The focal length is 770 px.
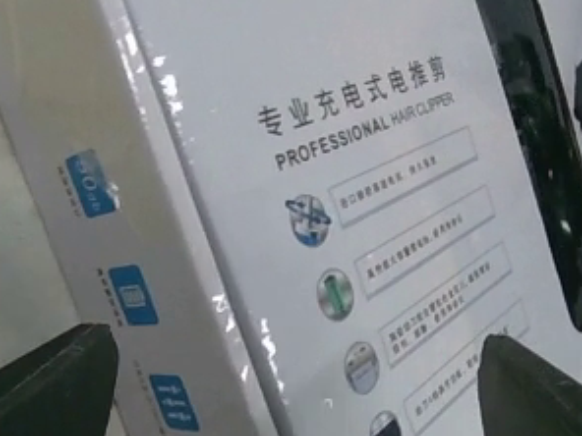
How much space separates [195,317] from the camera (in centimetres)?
17.6

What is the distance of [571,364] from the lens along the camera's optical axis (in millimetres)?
275

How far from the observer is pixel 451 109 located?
243 mm

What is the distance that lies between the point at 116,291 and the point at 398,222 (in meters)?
0.079

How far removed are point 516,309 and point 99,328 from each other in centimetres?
15.5

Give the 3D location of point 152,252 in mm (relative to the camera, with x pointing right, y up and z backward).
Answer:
(-32, -8, -179)

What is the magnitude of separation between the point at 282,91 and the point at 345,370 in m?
0.071

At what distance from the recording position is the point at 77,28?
170mm

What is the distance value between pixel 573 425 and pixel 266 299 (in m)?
0.095

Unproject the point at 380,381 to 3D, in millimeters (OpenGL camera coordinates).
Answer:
(24, -43, -201)

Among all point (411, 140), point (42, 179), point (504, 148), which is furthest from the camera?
point (504, 148)

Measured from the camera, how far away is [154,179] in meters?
0.170

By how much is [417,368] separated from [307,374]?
4.2cm

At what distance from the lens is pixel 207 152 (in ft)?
0.571

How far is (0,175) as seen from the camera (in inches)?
8.11

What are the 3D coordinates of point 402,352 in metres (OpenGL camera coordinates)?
(0.031, -0.037, -0.209)

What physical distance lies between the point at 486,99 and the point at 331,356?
0.382 ft

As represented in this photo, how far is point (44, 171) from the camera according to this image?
201 mm

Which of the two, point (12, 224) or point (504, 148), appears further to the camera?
point (504, 148)

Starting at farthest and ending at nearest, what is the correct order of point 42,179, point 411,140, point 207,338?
point 411,140 > point 42,179 > point 207,338

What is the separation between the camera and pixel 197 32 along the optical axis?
177mm

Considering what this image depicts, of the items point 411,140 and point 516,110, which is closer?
point 411,140
